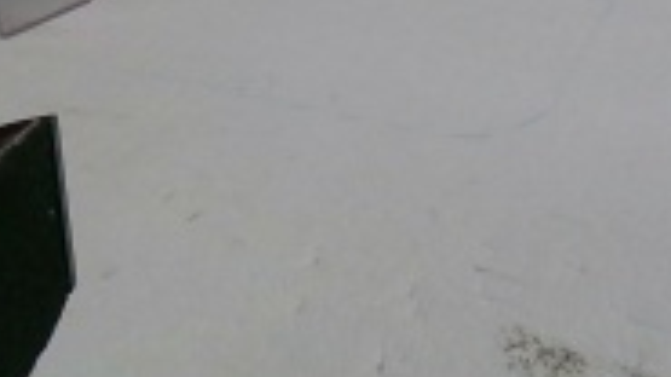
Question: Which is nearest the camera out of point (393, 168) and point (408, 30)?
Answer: Point (393, 168).

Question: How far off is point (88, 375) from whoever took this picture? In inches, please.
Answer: 7.2 inches.

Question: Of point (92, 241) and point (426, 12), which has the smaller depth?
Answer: Point (92, 241).

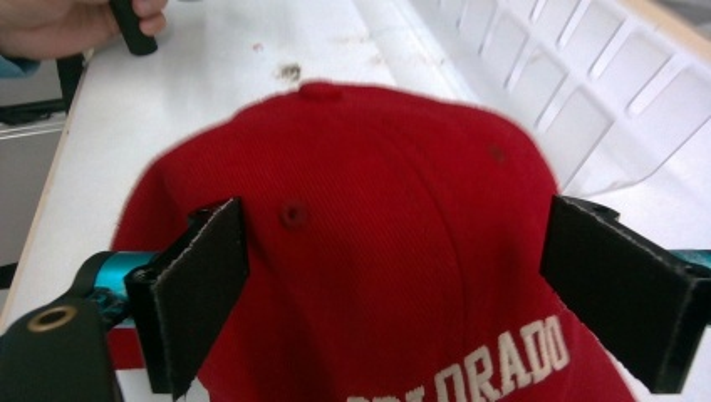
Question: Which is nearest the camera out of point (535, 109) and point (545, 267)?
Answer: Point (545, 267).

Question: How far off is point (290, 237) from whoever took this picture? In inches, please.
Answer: 3.8 inches.

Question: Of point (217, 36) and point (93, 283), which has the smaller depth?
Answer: Point (93, 283).

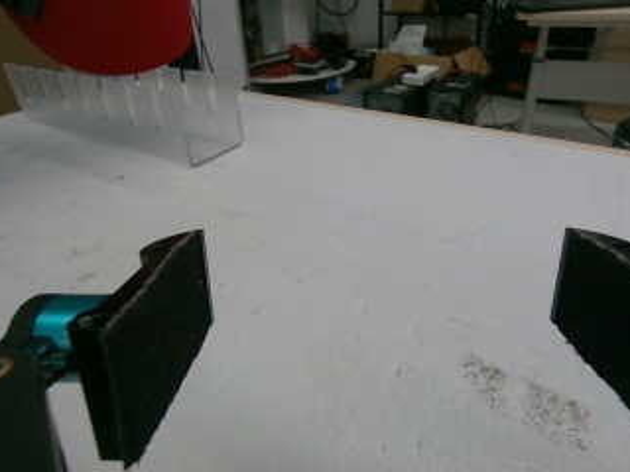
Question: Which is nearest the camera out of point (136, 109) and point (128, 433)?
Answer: Point (128, 433).

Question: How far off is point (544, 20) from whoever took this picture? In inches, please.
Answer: 46.7 inches.

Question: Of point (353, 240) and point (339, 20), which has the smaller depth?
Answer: Point (353, 240).

